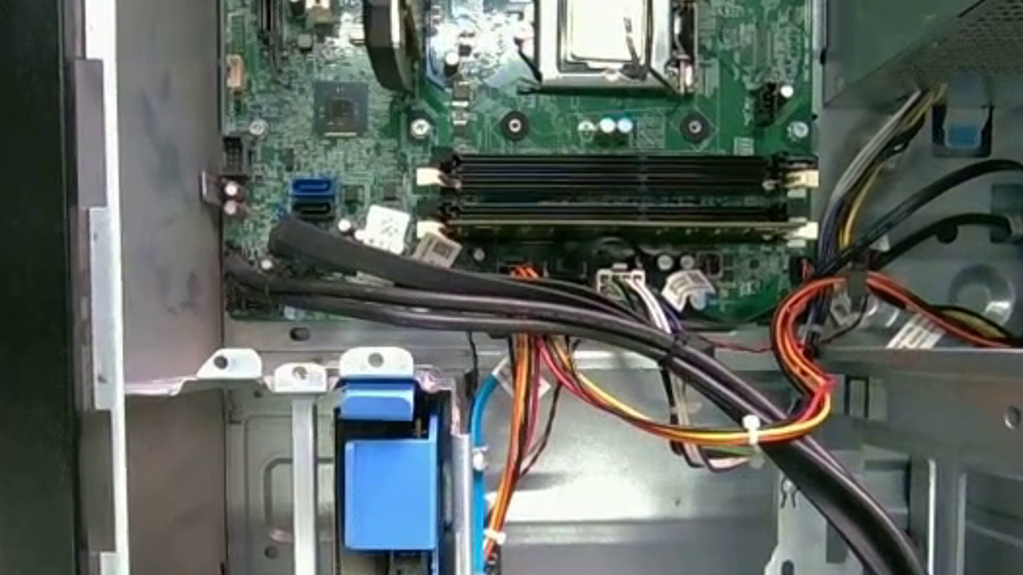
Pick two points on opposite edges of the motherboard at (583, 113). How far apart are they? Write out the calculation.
True span ~ 24.4 cm
Endpoints: (225, 113), (811, 113)
Span in the image = 811 - 225 = 586 px
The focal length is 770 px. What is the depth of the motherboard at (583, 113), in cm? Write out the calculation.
Distance = focal length * true span / span in the image = 770 * 24.4 / 586 = 32.1 cm
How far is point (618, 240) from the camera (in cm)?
29.8
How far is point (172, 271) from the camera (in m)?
0.27
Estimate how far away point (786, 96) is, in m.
0.31
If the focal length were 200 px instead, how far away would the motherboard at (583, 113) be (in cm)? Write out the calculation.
Distance = focal length * true span / span in the image = 200 * 24.4 / 586 = 8.3 cm
